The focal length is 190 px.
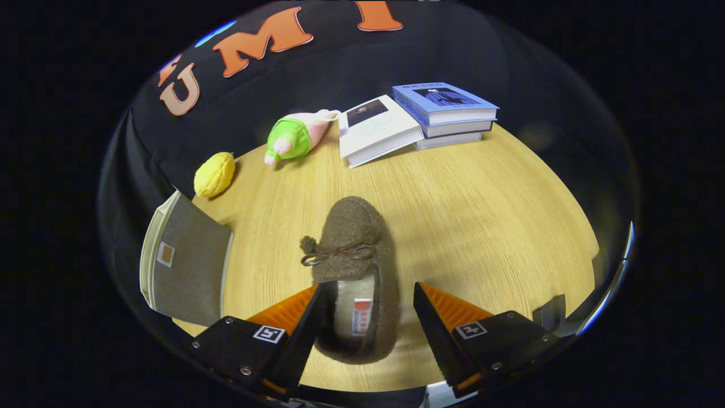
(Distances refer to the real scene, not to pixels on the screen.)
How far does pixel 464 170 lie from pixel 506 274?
0.211 meters

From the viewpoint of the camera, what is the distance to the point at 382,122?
35.1 centimetres

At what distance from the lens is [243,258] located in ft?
0.954

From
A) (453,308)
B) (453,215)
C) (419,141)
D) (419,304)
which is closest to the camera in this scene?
(453,308)

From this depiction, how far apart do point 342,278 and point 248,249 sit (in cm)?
25.3

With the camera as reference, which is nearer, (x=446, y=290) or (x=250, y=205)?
(x=446, y=290)

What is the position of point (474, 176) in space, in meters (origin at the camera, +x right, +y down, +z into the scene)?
(0.184, -0.070, 0.279)

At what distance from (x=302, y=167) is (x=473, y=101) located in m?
0.425

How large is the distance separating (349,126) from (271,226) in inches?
12.46

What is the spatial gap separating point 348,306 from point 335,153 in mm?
376

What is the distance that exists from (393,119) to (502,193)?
267mm

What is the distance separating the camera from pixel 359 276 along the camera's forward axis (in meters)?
0.159

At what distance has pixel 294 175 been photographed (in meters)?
0.402

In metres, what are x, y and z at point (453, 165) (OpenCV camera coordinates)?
(0.158, -0.098, 0.307)

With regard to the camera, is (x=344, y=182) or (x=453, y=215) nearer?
(x=453, y=215)

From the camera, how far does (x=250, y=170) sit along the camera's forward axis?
49.8cm

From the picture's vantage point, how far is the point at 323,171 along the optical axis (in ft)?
1.257

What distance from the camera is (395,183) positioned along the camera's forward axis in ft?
1.021

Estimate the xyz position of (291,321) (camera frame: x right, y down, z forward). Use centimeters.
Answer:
(-4.5, 7.5, 8.5)

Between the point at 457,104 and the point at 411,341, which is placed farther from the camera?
the point at 457,104

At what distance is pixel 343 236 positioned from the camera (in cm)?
19.0

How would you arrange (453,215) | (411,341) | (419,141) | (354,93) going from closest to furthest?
(411,341) → (453,215) → (419,141) → (354,93)

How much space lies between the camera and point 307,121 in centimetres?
36.1
